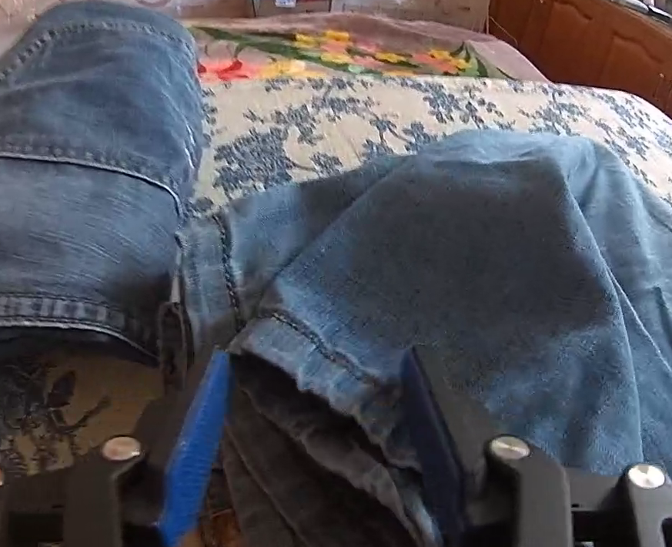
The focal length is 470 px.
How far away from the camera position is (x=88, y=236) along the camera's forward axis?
0.147 metres

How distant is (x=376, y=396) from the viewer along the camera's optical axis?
0.378 feet

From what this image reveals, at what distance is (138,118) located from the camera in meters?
0.197

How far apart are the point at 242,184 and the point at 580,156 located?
18.3cm

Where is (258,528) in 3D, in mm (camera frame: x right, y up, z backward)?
(-21, -73, -121)

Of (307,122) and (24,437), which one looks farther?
(307,122)

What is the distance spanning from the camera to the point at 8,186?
0.474 ft

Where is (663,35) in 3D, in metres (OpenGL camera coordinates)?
(1.084, 0.743, -1.127)

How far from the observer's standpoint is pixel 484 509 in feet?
0.219

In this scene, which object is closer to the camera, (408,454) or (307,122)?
(408,454)

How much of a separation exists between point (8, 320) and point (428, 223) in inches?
5.38

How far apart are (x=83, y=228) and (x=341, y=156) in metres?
0.174

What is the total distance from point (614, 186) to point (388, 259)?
0.153m

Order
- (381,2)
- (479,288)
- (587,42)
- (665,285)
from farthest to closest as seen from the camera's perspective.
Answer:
1. (381,2)
2. (587,42)
3. (665,285)
4. (479,288)

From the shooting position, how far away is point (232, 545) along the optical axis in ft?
0.416

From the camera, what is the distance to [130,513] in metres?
0.063

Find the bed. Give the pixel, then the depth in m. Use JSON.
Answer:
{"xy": [593, 117], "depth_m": 0.385}

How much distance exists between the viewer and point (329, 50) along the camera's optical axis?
1090 millimetres

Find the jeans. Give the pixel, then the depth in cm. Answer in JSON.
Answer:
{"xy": [516, 263], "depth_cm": 13.7}
